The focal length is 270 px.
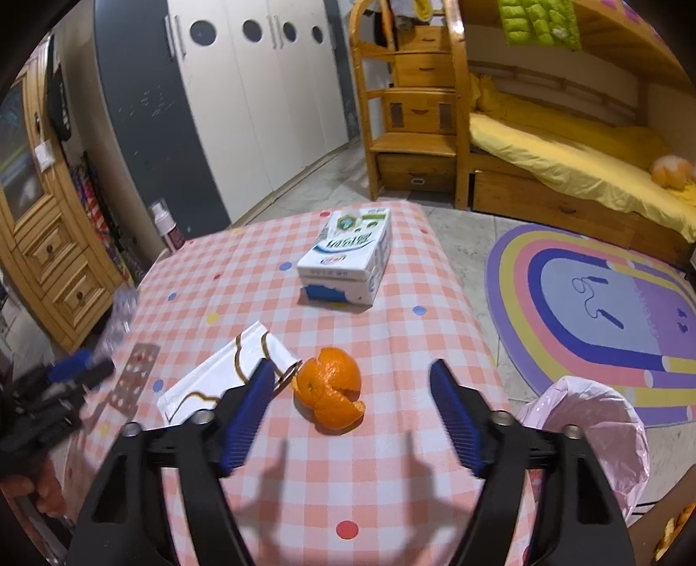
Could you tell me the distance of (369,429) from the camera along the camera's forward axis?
15.7 centimetres

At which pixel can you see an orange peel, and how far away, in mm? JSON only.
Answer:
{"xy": [330, 392], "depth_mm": 151}

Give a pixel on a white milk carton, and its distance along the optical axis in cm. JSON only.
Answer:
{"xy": [348, 261], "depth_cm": 21.7}

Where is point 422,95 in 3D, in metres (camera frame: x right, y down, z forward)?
(0.377, -1.064, 1.097)

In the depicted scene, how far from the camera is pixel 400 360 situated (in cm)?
19.0

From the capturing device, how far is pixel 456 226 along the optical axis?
1055 mm

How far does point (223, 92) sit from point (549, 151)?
4.995ft

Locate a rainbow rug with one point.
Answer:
[587,314]

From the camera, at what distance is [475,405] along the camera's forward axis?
0.261 feet

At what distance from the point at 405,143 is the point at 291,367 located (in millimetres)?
1291

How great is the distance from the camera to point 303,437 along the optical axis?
0.158 metres

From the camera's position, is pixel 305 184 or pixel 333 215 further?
pixel 305 184

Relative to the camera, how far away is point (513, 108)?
1.323 m

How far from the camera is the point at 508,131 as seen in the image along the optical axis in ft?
2.946

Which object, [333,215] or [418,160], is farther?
[418,160]

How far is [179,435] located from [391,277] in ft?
0.734

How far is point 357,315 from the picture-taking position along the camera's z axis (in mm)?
228

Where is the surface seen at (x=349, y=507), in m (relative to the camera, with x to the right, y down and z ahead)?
(-0.001, 0.123, 0.121)

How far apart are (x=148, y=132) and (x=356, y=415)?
46.76 inches

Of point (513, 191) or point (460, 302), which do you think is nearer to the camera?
point (460, 302)

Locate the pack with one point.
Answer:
(119,316)

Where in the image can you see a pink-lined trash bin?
(596, 431)
